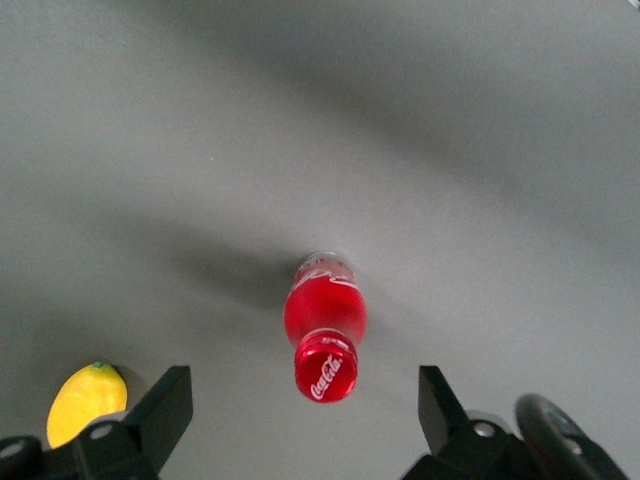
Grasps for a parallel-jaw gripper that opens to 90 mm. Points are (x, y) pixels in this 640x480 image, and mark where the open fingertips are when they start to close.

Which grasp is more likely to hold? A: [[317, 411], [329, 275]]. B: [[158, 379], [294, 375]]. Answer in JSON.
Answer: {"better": "A", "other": "finger_hits_object"}

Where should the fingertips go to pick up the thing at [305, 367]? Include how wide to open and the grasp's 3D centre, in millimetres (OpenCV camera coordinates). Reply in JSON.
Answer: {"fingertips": [[273, 347], [375, 342]], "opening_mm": 49, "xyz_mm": [0, 50, 184]}

